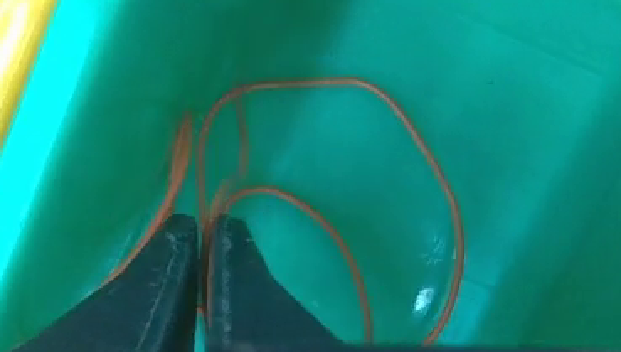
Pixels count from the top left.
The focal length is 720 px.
true distance point x=384, y=48 to point x=325, y=305 (inches) = 2.6
point x=41, y=120 range from camera (inches) = 4.3
farther object (point x=583, y=2 | point x=578, y=221) = point x=578, y=221
point x=384, y=48 range from camera (inches) = 7.0
point x=583, y=2 to point x=41, y=120 dist (inches) = 3.4
